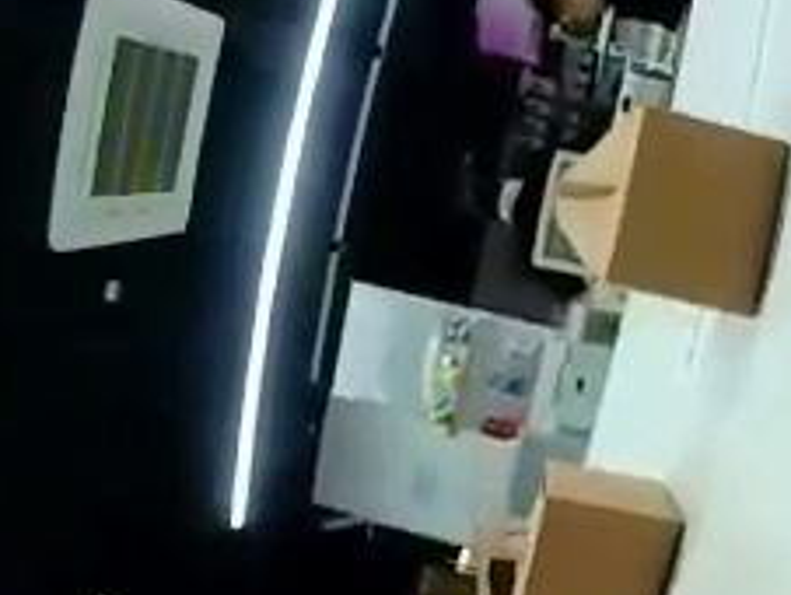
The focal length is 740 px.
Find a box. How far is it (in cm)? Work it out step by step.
Position in the image: (670, 204)
Opposite edges: (648, 290), (687, 116)
Size in pixels = √((687 - 648)² + (290 - 116)²) = 178 px
Physical size ≈ 9.3 cm
Distance from the camera = focal length × physical size / size in pixels = 740 × 9.3 / 178 = 38.7 cm
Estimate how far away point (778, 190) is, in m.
0.364
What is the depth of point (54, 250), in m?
2.227
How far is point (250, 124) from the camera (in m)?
3.413
